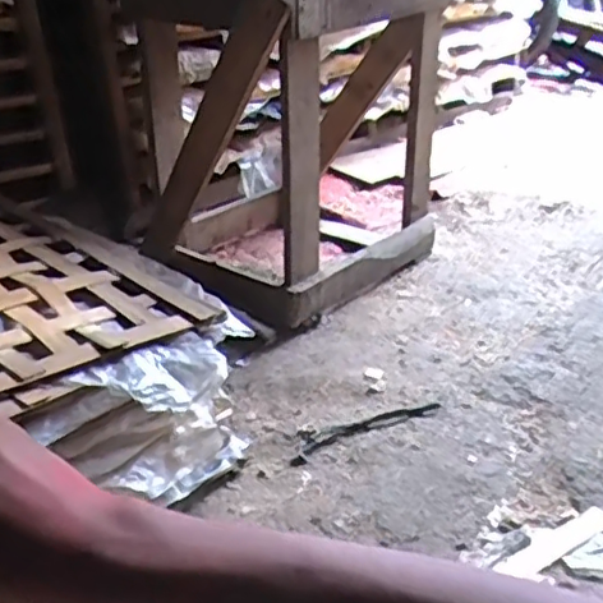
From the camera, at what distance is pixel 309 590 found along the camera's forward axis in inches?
13.29

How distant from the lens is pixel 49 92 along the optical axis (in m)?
1.555

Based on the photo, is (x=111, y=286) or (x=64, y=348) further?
(x=111, y=286)

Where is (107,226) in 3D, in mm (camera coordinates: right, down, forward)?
(-451, -174, 1730)

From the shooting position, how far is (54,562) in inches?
13.11

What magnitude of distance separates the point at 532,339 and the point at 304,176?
0.480 m

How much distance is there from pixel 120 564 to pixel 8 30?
1.410 m

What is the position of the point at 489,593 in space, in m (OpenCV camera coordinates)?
(0.086, 0.133, 0.342)

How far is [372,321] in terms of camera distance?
136.3 cm

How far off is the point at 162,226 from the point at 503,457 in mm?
787

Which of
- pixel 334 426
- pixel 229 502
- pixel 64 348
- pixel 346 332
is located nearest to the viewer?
pixel 64 348

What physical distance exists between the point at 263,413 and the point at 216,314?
305 millimetres

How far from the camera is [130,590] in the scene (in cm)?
33.9

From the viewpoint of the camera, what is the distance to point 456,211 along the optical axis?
188.9 centimetres

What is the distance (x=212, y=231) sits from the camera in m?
1.656

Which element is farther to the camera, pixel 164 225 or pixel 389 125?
pixel 389 125

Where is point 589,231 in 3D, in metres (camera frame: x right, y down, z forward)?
(0.643, -0.155, 1.679)

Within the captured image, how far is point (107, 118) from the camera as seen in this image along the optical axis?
1.665 meters

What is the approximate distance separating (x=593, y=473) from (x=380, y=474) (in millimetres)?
267

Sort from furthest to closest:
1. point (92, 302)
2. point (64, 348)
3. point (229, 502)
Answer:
point (229, 502), point (92, 302), point (64, 348)

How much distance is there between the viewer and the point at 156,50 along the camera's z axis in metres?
1.346

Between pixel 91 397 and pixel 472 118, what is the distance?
88.56 inches

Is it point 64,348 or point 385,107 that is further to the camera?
point 385,107
